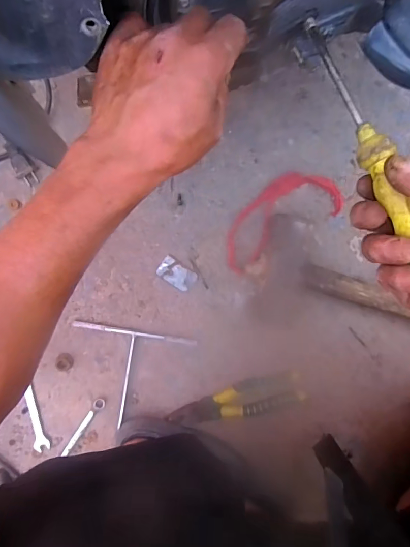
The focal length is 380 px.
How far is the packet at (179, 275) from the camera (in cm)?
54.5
